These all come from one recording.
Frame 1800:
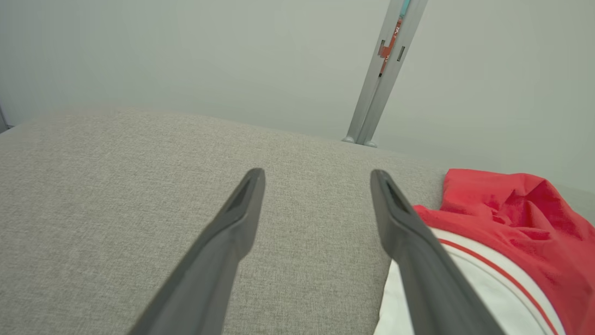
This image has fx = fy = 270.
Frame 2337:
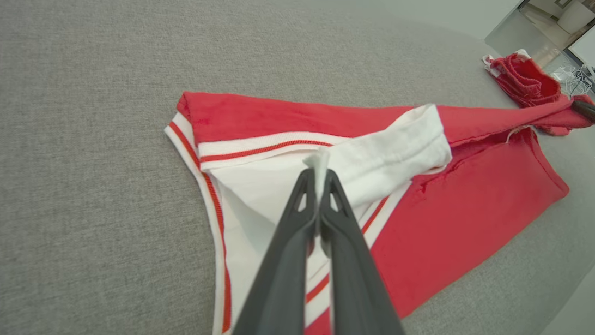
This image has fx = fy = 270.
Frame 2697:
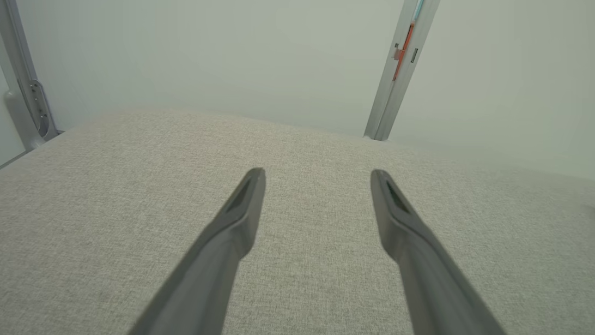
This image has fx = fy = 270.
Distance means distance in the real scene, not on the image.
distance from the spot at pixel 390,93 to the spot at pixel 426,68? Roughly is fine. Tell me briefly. Straight line: 11 centimetres.
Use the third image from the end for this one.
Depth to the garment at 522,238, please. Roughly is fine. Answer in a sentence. I'd say 18 centimetres.
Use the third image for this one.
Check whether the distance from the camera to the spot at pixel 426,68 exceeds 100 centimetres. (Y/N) N
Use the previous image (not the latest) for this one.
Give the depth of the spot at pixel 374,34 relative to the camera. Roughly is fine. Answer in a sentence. I'd estimate 36 centimetres.
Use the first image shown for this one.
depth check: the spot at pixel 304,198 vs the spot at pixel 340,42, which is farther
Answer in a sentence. The spot at pixel 340,42 is more distant.
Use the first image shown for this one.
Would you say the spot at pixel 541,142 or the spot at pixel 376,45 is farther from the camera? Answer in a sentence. The spot at pixel 541,142 is the farther one.
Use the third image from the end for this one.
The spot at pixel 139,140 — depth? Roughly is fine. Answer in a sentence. I'd say 32 centimetres.
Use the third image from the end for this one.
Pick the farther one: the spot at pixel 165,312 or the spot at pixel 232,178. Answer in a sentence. The spot at pixel 232,178 is further away.
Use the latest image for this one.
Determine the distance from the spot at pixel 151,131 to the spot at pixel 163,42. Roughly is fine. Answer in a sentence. I get 43 centimetres.
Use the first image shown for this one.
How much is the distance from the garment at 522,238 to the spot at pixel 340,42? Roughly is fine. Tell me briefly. approx 55 centimetres
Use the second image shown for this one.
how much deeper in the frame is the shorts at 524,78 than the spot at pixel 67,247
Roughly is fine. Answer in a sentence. The gap is 26 centimetres.
